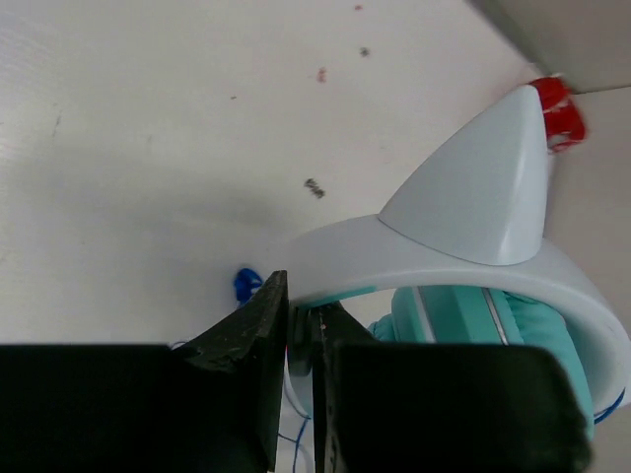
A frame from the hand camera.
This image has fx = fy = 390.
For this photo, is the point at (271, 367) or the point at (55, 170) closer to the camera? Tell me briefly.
The point at (271, 367), by the look of it.

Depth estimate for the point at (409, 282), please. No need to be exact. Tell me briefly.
104 mm, roughly.

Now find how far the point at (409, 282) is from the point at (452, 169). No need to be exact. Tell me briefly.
Just about 32 mm.

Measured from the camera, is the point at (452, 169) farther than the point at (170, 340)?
No.

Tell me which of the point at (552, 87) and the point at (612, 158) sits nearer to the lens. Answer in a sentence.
The point at (552, 87) is nearer the lens.

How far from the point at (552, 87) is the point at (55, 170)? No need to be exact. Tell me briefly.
Around 652 mm.

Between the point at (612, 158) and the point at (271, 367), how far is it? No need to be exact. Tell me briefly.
Around 832 mm.

